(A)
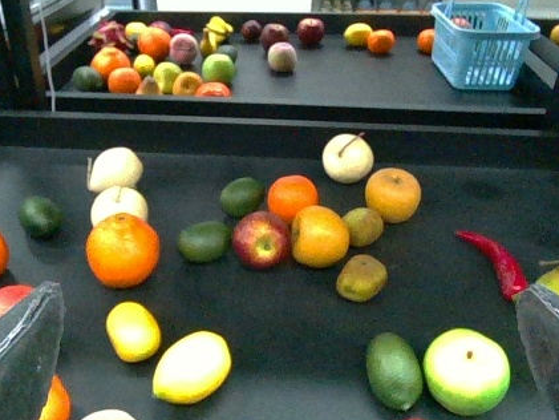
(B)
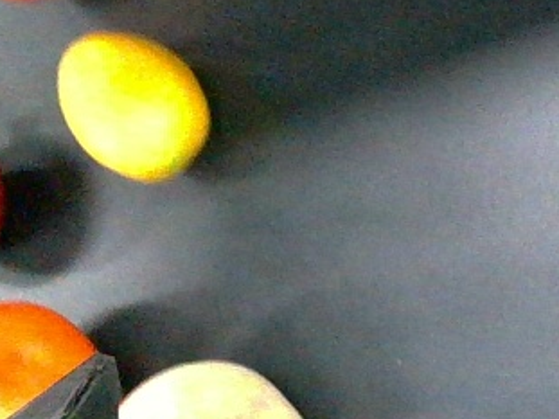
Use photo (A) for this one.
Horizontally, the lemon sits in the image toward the left.
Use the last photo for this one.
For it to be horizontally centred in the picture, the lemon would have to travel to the right.
